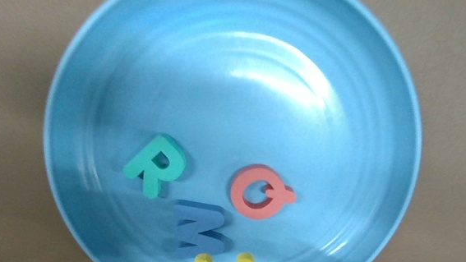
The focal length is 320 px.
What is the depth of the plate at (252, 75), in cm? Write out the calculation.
True size ≈ 19.2 cm
Edge pixels: (44, 137), (421, 137)
Apparent size = 421 - 44 = 377 px
Distance = focal length · true size / apparent size = 320 · 19.2 / 377 = 16.3 cm
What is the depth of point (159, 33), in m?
0.161
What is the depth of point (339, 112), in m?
0.182
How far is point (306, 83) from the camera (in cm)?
17.7
